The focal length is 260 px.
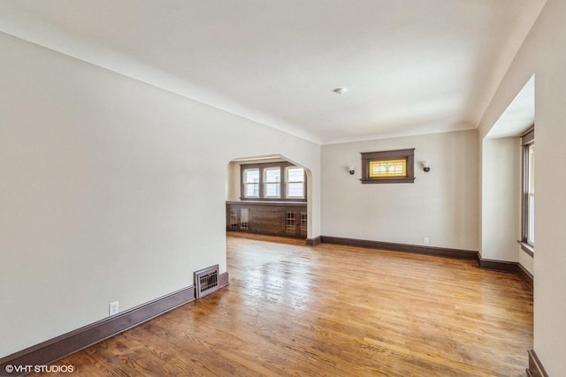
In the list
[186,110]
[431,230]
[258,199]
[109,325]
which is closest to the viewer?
[109,325]

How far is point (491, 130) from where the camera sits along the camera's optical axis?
12.0 ft

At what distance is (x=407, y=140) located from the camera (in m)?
5.50

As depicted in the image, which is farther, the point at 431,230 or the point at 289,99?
the point at 431,230

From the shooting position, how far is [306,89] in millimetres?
3205

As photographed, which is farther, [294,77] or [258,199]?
[258,199]

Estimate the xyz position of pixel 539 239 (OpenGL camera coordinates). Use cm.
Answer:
(169, -34, -174)

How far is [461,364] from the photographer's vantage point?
2.00 meters

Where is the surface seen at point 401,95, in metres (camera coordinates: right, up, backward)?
(1.54, 1.21, -3.42)

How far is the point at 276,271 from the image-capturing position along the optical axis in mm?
4312

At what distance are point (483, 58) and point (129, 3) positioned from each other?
9.64 feet

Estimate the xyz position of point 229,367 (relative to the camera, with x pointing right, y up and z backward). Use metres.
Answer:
(-0.41, -1.36, -1.99)

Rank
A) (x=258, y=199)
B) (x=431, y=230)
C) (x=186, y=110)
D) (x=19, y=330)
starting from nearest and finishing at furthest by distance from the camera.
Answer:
1. (x=19, y=330)
2. (x=186, y=110)
3. (x=431, y=230)
4. (x=258, y=199)

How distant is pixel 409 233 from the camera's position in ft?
17.9

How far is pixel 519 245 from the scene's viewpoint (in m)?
4.06

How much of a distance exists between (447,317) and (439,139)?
3636 mm

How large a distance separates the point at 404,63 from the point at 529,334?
275 cm

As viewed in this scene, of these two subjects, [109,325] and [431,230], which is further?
[431,230]

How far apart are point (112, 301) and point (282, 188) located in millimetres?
5919

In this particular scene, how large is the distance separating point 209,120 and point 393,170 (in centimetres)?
408

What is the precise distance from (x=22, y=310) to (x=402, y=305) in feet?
11.4

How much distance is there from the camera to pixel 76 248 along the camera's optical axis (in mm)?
2197

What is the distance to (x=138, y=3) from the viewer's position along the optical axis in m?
1.72
